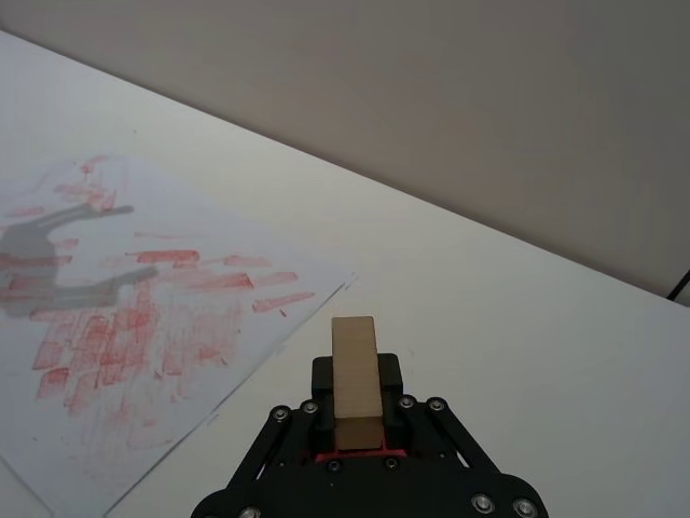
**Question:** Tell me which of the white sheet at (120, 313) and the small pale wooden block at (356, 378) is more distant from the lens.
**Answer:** the white sheet

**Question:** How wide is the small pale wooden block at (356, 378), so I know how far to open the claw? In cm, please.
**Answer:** 1.7 cm

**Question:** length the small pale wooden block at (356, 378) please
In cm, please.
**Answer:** 4.8 cm

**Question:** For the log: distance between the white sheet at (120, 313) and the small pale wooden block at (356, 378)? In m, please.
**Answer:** 0.173 m

